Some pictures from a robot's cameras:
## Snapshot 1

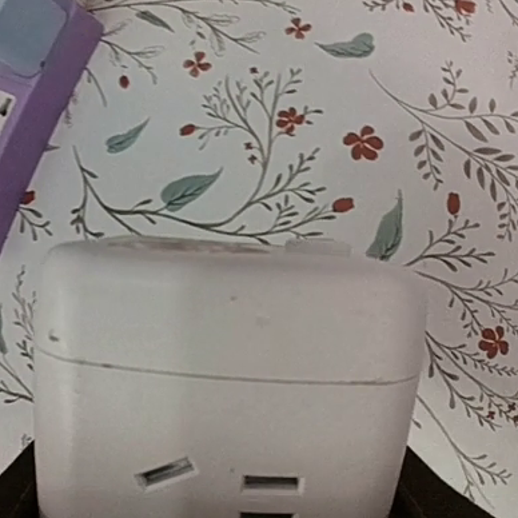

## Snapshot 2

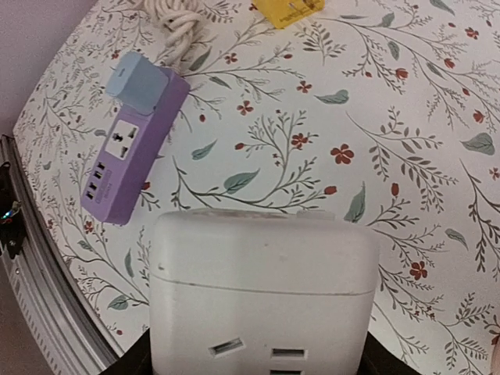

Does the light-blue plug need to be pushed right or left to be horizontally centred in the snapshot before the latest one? Right
